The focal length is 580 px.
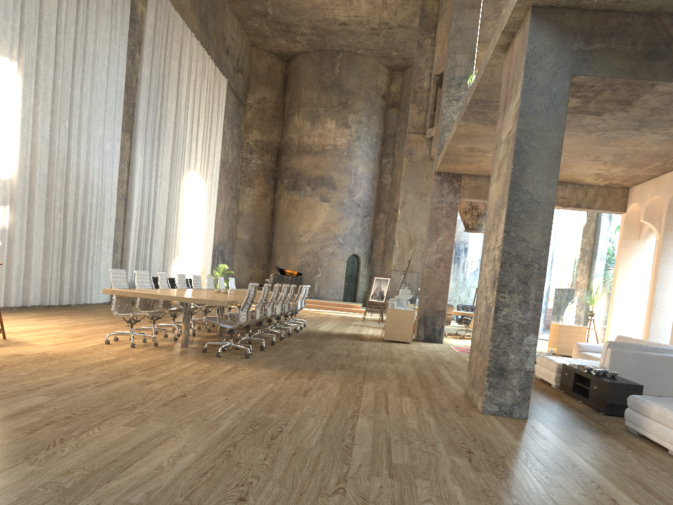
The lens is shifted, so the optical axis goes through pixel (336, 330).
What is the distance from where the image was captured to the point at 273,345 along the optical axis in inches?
379

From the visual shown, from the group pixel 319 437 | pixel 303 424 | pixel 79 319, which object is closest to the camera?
pixel 319 437

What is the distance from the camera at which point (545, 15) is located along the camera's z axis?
17.5 ft

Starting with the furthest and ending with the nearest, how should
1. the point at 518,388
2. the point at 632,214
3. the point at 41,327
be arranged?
the point at 632,214, the point at 41,327, the point at 518,388

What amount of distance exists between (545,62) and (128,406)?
479 cm

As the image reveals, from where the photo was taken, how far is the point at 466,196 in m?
13.0

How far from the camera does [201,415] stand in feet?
14.7

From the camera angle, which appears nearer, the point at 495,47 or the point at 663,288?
the point at 495,47

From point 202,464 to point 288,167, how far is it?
1001 inches

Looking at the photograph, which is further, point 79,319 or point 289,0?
point 289,0

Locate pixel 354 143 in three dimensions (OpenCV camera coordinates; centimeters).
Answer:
(83, -859, 2654)

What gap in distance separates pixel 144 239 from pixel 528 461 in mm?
14582

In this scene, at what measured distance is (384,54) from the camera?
2591cm

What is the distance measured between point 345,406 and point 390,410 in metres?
0.42

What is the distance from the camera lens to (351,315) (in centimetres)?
2163

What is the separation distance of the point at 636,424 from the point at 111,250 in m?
13.0

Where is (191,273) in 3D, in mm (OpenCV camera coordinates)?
(-5247, -2054, 20910)

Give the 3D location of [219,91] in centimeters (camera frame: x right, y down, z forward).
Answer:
(-446, -907, 2194)

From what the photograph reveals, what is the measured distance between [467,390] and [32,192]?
928 cm

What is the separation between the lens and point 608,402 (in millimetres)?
6204

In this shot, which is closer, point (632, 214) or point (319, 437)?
point (319, 437)

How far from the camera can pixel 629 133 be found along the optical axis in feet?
29.0

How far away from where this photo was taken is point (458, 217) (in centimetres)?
2622
